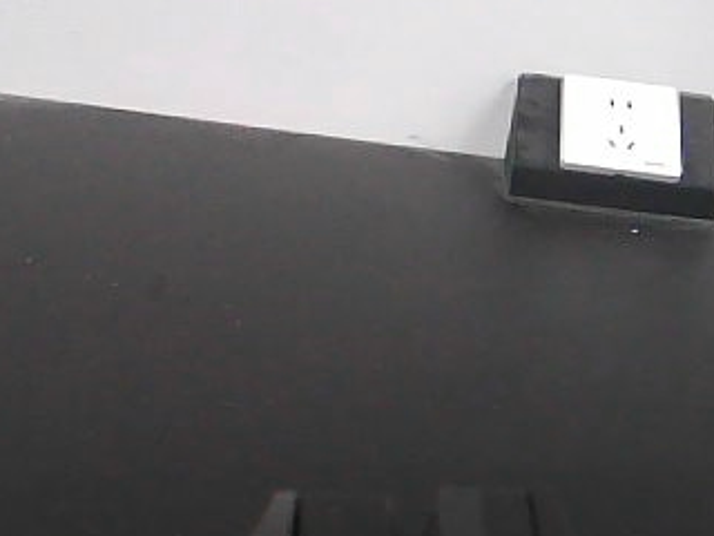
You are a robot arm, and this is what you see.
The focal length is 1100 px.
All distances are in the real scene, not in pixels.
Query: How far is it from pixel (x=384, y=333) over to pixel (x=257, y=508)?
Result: 16.3 centimeters
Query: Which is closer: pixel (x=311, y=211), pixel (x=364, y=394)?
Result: Pixel (x=364, y=394)
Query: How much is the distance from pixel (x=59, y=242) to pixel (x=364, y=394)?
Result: 22.0 centimeters
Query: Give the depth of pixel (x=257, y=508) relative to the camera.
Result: 41.5 centimeters
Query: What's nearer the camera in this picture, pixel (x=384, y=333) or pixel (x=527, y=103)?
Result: Pixel (x=384, y=333)
